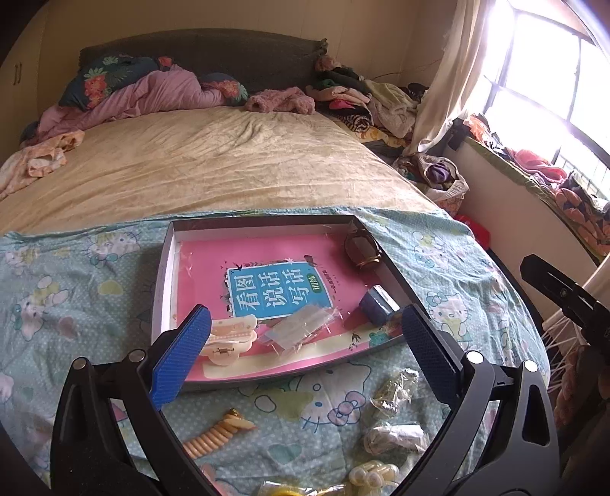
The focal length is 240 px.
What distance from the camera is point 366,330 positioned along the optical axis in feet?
0.874

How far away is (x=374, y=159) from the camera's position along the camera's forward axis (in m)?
0.830

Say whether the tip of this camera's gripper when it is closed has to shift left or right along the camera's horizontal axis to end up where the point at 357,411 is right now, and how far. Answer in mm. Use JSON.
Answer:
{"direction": "right", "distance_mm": 54}

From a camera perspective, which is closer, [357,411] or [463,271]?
[357,411]

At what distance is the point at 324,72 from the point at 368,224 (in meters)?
1.633

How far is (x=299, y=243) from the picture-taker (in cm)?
36.8

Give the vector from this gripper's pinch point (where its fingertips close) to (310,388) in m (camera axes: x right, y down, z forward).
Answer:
(0.007, 0.109, 0.071)

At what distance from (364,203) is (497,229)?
145.5 cm

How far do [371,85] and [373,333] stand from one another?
1.935 m

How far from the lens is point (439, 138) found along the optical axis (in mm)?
1440

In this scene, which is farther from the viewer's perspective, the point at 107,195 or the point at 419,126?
the point at 419,126

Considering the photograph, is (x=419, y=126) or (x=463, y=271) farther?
(x=419, y=126)

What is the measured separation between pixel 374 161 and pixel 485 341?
0.712 metres

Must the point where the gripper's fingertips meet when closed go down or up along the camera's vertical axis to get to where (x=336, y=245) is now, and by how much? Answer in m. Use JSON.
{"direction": "up", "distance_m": 0.031}

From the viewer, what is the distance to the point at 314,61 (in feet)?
4.959

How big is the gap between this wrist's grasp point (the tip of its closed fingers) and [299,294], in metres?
0.161

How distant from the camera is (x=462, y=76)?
106.9 centimetres

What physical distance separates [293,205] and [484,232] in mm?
1605

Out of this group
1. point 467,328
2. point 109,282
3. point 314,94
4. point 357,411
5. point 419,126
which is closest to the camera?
point 357,411

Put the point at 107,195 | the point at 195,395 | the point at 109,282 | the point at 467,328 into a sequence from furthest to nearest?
the point at 107,195
the point at 467,328
the point at 109,282
the point at 195,395

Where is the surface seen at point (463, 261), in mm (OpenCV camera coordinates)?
(348, 39, 430)

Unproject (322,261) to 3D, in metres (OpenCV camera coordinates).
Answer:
(0.027, 0.027, 0.348)

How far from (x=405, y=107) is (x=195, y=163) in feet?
5.222

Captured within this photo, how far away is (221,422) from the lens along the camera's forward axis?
0.147 metres

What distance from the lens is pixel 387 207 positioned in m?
0.546

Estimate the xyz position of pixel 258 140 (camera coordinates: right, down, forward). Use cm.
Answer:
(-15.4, -34.2, 72.4)

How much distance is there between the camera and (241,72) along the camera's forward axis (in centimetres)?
136.4
